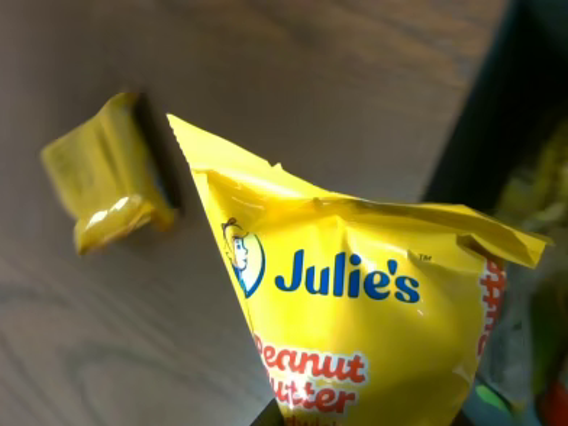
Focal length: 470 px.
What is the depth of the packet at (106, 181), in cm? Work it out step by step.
True size: about 5.9 cm
Edge pixels: (87, 122), (124, 234)
Size in pixels = sqrt((124 - 87)^2 + (234 - 122)^2) = 118 px
Distance = focal length * true size / size in pixels = 470 * 5.9 / 118 = 23.5 cm
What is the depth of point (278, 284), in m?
0.075
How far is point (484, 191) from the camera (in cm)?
17.7
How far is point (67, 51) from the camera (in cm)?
27.6
